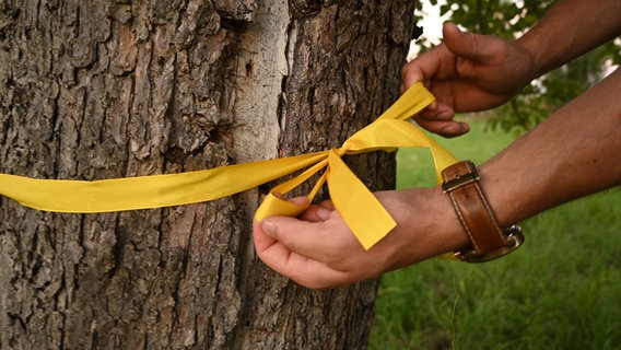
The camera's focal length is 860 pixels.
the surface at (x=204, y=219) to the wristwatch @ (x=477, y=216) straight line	19.8 cm
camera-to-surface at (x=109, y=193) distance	60.3 cm
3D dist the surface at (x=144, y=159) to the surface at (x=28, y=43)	11.6 cm
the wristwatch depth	55.6 cm
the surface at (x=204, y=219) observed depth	62.7 cm
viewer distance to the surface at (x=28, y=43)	61.2 cm
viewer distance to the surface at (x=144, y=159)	61.1 cm
